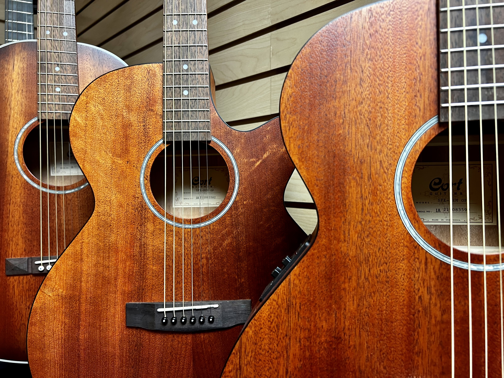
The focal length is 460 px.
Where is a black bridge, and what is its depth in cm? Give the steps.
Pixel: (199, 323)
Edges: (126, 317), (250, 312)
Apparent span = sqrt((250 - 126)^2 + (317 - 312)^2) = 124 px
Real span: about 13.9 cm
Distance = focal length * real span / apparent span = 460 * 13.9 / 124 = 51.6 cm
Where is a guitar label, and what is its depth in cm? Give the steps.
Pixel: (439, 192)
Edges: (411, 189), (496, 195)
Apparent span = sqrt((496 - 411)^2 + (195 - 189)^2) = 85 px
Real span: about 8.4 cm
Distance = focal length * real span / apparent span = 460 * 8.4 / 85 = 45.5 cm
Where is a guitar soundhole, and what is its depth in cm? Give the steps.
Pixel: (194, 181)
Edges: (150, 179), (228, 179)
Apparent span = 228 - 150 = 78 px
Real span: about 9.9 cm
Distance = focal length * real span / apparent span = 460 * 9.9 / 78 = 58.4 cm
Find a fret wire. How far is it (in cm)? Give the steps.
Pixel: (59, 84)
Edges: (38, 83), (78, 85)
Apparent span = sqrt((78 - 38)^2 + (85 - 83)^2) = 40 px
Real span: about 5.5 cm
Distance = focal length * real span / apparent span = 460 * 5.5 / 40 = 63.2 cm
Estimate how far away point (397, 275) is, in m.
0.389
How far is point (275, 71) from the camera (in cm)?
72.9
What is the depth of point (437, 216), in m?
0.458
